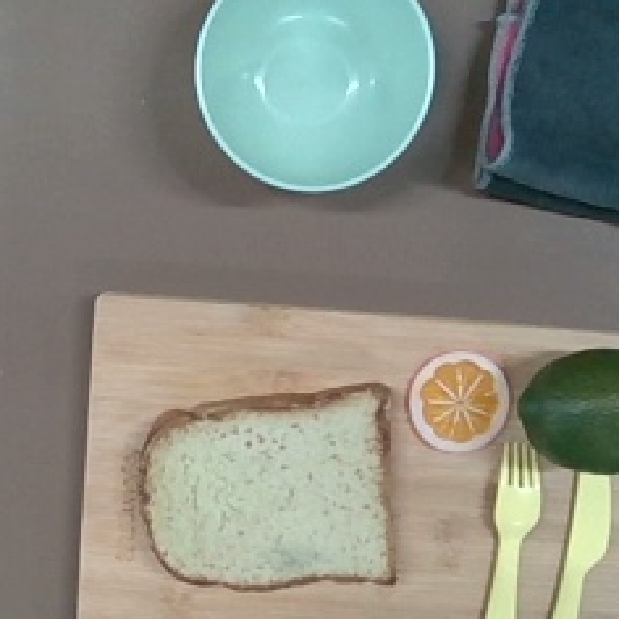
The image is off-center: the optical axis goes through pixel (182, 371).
[request] Roughly where is the slice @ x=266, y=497 relative to the camera, in mm? Use x right, y up, z forward for the axes and give x, y, z.
[reply] (47, -70, 566)
